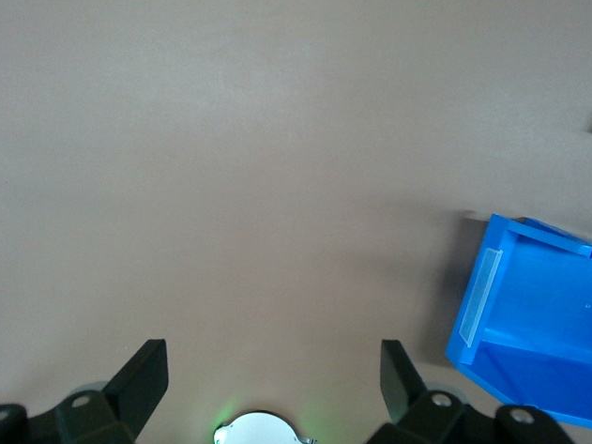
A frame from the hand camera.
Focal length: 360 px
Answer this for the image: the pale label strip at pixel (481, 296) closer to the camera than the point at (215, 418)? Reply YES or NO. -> YES
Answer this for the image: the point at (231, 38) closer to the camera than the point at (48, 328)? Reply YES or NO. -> YES
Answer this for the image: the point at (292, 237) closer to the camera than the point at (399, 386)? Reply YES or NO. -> NO
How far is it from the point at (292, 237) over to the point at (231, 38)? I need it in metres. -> 0.322 meters
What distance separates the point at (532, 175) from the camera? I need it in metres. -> 0.547 meters
